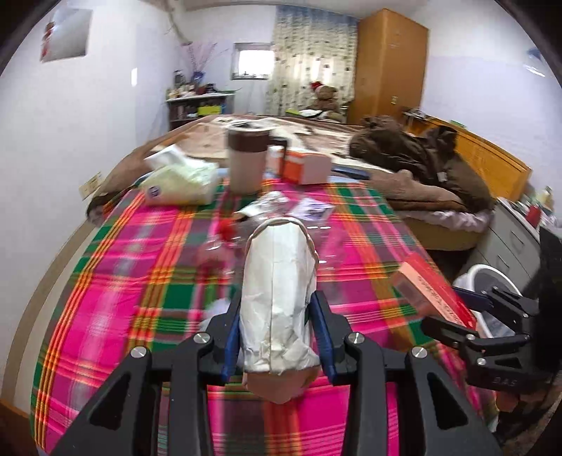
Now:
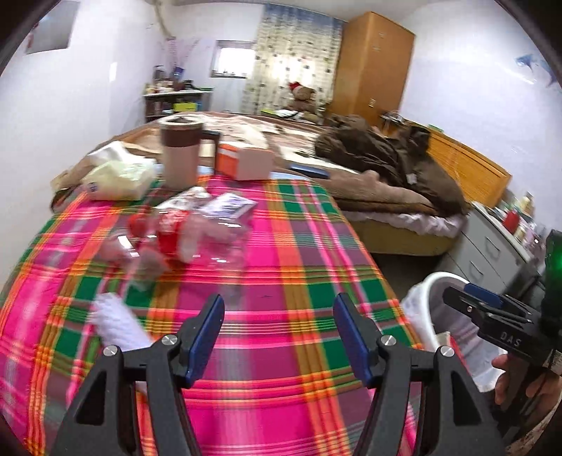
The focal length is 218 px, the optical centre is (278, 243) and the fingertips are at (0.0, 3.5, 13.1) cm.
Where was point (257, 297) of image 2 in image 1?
[353, 291]
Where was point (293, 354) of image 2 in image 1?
[391, 335]
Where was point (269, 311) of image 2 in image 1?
[365, 302]
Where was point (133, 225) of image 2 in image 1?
[224, 230]
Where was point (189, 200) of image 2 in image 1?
[271, 205]
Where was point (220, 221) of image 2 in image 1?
[314, 225]
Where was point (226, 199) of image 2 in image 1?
[307, 204]
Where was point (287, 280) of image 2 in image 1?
[371, 275]
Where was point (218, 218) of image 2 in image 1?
[311, 222]
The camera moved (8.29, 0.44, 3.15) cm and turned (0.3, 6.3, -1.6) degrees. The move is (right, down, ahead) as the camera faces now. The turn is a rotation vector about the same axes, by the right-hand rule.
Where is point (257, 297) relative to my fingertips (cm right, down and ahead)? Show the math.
Same point in image 1: (353, 291)
Lens distortion: too large to triangulate
Depth ≈ 22.1 cm
Right of the camera ≈ -2.1 cm
Down from the camera ≈ 5.7 cm
Offset = (right, down, depth) − fingertips = (-2.1, 5.7, 22.1) − (0.0, 3.5, 13.1) = (-2.1, 2.2, 9.0) cm
Between the fingers? no
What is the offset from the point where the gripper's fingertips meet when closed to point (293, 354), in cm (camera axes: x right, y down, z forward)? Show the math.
Same point in image 1: (391, 335)
Lens distortion: too large to triangulate
Depth ≈ 17.7 cm
Right of the camera ≈ 1.4 cm
Down from the camera ≈ 10.0 cm
Offset = (right, down, depth) − fingertips = (1.4, 10.0, 17.7) − (0.0, 3.5, 13.1) = (1.4, 6.5, 4.6) cm
Between the fingers? no
